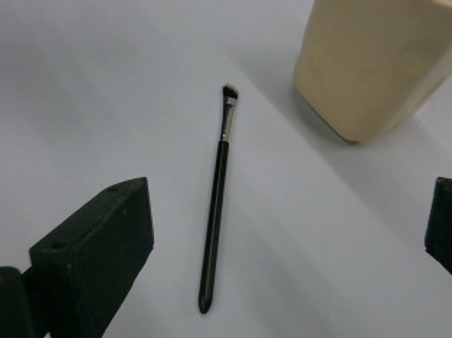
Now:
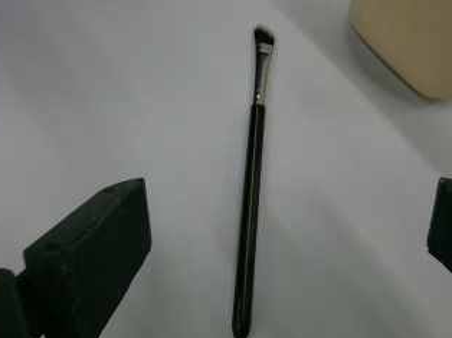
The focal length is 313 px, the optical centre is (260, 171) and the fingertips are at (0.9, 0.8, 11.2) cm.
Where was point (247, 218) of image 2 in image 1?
[212, 222]
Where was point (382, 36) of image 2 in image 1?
[314, 96]
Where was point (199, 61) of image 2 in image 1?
[179, 108]
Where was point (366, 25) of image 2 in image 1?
[305, 86]
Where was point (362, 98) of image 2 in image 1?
[301, 140]
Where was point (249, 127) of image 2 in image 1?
[216, 157]
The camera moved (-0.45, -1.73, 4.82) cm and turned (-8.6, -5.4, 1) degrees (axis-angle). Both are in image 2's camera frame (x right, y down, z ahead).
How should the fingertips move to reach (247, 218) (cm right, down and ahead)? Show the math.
Same point in image 1: (212, 222)
Lens distortion: small
With the camera's turn undone = (212, 222) rotated by (8.6, 5.4, -1) degrees = (243, 175)
Shift in y = 175 - 218 = -43 px
Pixels from centre = 175 - 171 = 4 px
Depth = (focal length * move down - pixels from centre * move ahead) / shift = (313 * (-1.73) - 4 * 4.82) / (-43) = (-541.49 - 19.28) / (-43) = -560.77 / (-43) = 13.0 cm
Right of the camera = (x - centre x) * depth / focal length = (247 - 260) * 13.0 / 313 = -0.5 cm
Down from the camera = (y - centre y) * depth / focal length = (218 - 171) * 13.0 / 313 = 2.0 cm
Offset = (right, down, depth) - fingertips = (-0.5, 2.0, 13.0) - (0.9, 0.8, 11.2) = (-1.4, 1.2, 1.8) cm
If I closed now, would that point be between the fingertips? maybe
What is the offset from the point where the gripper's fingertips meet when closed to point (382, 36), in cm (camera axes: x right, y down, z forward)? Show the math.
Same point in image 1: (314, 96)
Lens distortion: small
With the camera's turn undone = (314, 96) rotated by (8.6, 5.4, -1) degrees = (347, 40)
Shift in x = 347 - 382 = -35 px
Pixels from centre = 347 - 260 = 87 px
Depth = (focal length * move right - pixels from centre * move ahead) / shift = (313 * (-0.45) - 87 * 4.82) / (-35) = (-140.85 - 419.34) / (-35) = -560.19 / (-35) = 16.0 cm
Right of the camera = (x - centre x) * depth / focal length = (382 - 260) * 16.0 / 313 = 6.2 cm
Down from the camera = (y - centre y) * depth / focal length = (36 - 171) * 16.0 / 313 = -6.9 cm
Offset = (right, down, depth) - fingertips = (6.2, -6.9, 16.0) - (0.9, 0.8, 11.2) = (5.3, -7.7, 4.8) cm
If I closed now, would that point be between the fingertips? no
